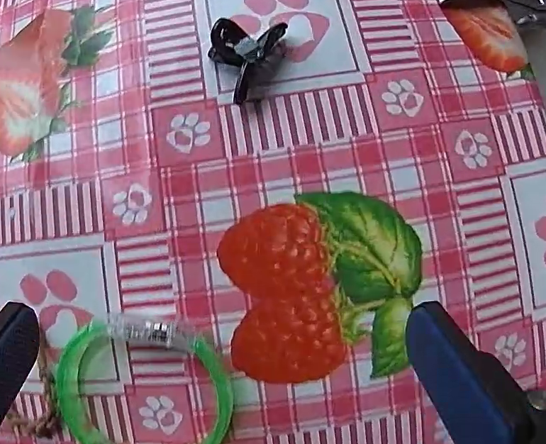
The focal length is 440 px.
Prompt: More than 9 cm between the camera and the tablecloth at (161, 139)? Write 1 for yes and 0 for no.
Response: 1

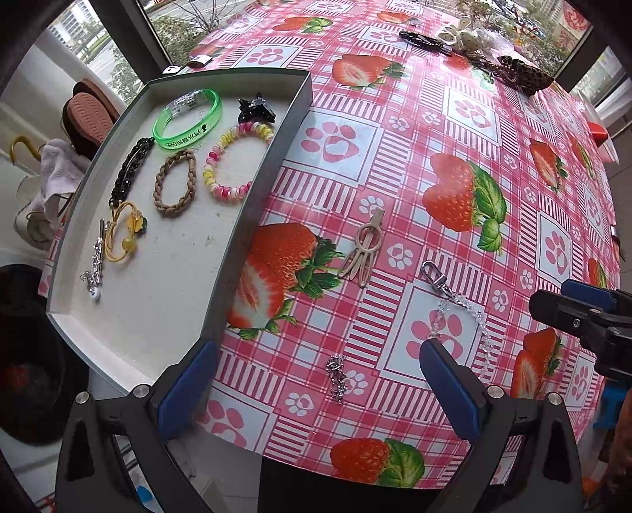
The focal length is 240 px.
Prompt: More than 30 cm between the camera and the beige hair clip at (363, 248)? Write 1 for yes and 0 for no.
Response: 0

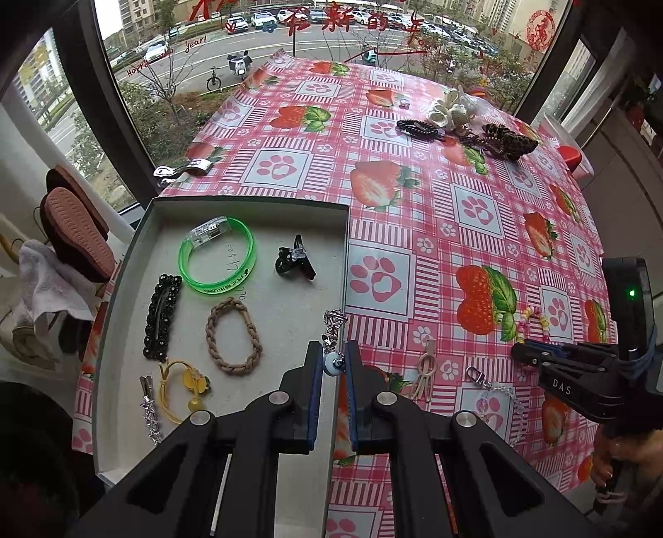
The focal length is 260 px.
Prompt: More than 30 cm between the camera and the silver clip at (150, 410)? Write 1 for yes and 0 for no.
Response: 0

